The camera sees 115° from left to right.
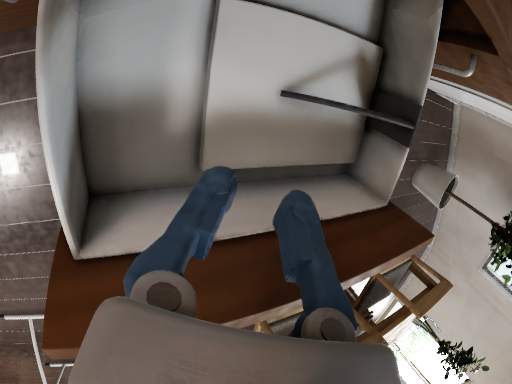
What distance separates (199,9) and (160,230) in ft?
0.756

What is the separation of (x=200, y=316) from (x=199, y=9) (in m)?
0.285

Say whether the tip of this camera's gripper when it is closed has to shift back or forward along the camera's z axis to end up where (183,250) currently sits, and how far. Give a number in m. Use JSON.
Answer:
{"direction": "back", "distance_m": 0.046}

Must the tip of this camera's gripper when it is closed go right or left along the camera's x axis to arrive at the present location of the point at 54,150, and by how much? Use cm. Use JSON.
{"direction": "left", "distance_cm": 14.5}

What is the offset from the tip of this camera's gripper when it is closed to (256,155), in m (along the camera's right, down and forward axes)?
(0.000, -0.049, 0.197)

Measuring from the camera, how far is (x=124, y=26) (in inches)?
7.53

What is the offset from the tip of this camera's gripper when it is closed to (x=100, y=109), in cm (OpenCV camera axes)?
(-16.3, -8.9, 10.0)

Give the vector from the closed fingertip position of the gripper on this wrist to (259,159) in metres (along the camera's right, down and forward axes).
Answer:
(0.004, -0.045, 0.202)

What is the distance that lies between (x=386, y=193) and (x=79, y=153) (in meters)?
0.413

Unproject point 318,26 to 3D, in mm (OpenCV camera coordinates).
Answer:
(76, -202, 260)

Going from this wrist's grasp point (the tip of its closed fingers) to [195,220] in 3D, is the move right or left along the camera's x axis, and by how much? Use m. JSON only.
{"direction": "left", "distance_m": 0.021}

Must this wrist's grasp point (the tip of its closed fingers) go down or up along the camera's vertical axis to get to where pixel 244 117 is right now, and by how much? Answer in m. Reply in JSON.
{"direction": "up", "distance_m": 0.089}

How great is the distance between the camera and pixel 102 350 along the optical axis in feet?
0.105

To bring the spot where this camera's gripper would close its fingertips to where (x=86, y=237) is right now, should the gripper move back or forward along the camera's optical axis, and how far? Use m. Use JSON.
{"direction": "forward", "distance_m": 0.082}

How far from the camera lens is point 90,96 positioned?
0.211 m

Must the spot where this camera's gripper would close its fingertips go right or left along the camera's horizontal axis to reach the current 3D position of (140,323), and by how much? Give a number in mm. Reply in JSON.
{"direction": "left", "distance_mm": 21}

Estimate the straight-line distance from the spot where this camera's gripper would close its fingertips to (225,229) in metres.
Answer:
0.139

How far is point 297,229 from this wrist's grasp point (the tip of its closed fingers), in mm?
30

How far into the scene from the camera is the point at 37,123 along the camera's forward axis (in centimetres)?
58.0

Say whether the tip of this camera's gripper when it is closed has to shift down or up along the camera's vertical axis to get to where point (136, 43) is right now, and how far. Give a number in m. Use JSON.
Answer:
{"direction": "up", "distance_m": 0.152}
